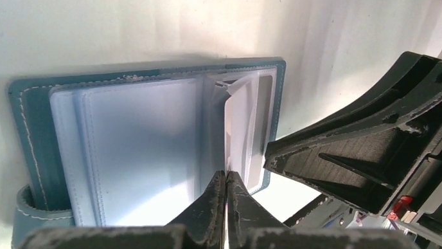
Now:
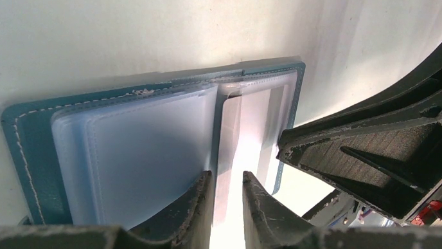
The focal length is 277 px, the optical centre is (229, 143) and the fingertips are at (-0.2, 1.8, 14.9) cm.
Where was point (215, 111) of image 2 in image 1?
[200, 100]
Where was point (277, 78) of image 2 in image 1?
[258, 73]
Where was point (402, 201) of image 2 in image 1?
[377, 198]
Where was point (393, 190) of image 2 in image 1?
[369, 189]
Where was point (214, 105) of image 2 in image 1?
[200, 94]
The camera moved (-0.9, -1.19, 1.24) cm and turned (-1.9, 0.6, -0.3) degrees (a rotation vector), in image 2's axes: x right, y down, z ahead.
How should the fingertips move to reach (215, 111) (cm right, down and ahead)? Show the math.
Same point in image 1: (200, 100)
Lens distortion: small
Without the rotation = (200, 100) rotated by (1.9, -0.6, 0.3) degrees = (197, 90)
Parallax in y = 90 - 111 = -21 px
Pixels from centre = 90 - 143 = -53 px
Depth = (focal length · move down - pixels from centre · move ahead) / parallax = (277 · (-1.19) - (-53) · 1.24) / (-21) = (-329.63 - (-65.72)) / (-21) = -263.91 / (-21) = 12.6 cm
Right of the camera = (x - centre x) · depth / focal length = (215 - 229) · 12.6 / 277 = -0.6 cm
Down from the camera = (y - centre y) · depth / focal length = (111 - 143) · 12.6 / 277 = -1.5 cm
From the fingertips = (right, down, depth) - fingertips = (-0.6, -1.5, 12.6) - (-0.2, 1.8, 14.9) = (-0.4, -3.3, -2.3) cm
Between the fingers? no
